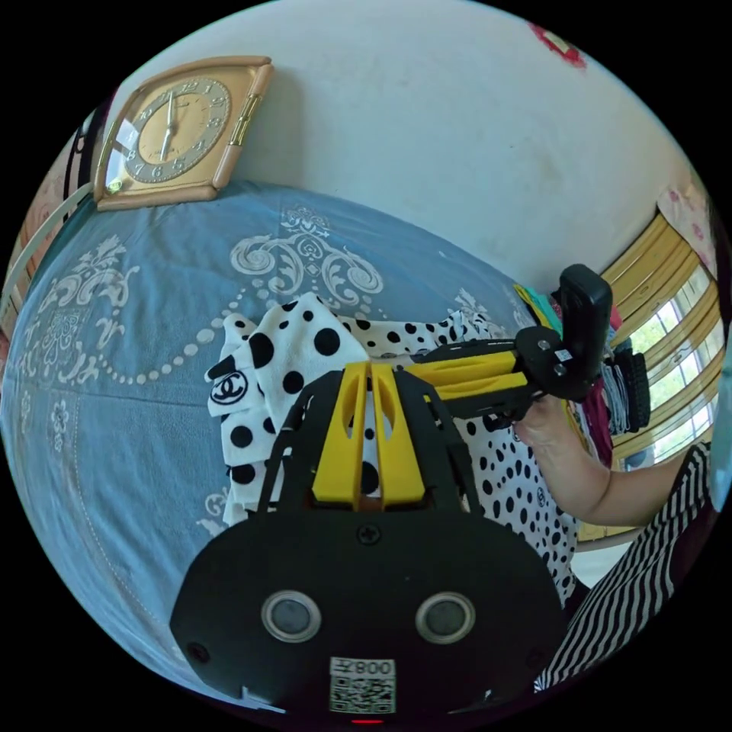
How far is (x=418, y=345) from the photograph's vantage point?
371 mm

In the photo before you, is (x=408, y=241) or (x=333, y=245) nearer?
(x=333, y=245)

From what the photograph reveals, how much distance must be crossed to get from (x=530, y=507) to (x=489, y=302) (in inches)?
25.21

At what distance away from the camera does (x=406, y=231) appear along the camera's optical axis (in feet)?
2.047

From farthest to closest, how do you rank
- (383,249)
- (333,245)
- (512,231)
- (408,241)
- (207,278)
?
(512,231) > (408,241) > (383,249) > (333,245) > (207,278)

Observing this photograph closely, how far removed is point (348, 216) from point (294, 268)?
0.315 m

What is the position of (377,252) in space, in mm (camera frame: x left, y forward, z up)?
(-19, 474, 293)

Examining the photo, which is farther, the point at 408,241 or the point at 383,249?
the point at 408,241

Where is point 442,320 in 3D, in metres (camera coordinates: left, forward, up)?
(-0.163, 0.456, 0.116)

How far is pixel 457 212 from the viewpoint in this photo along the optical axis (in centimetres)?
66.9

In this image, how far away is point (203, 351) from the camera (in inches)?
8.35

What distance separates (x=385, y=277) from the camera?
435 millimetres

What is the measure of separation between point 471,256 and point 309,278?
846 mm

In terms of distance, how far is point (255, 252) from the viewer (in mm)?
315

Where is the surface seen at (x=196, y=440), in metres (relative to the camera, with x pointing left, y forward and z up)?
(0.177, 0.169, -0.069)

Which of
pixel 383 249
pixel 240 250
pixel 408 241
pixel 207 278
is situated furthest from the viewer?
pixel 408 241

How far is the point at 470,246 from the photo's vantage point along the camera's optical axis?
2.741ft

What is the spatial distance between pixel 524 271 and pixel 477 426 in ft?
4.080

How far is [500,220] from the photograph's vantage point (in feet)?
2.315

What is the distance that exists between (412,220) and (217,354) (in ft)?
2.648

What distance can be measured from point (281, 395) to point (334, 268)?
28.9 cm

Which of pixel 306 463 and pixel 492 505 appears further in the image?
pixel 492 505

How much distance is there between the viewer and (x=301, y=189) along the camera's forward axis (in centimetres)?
49.9
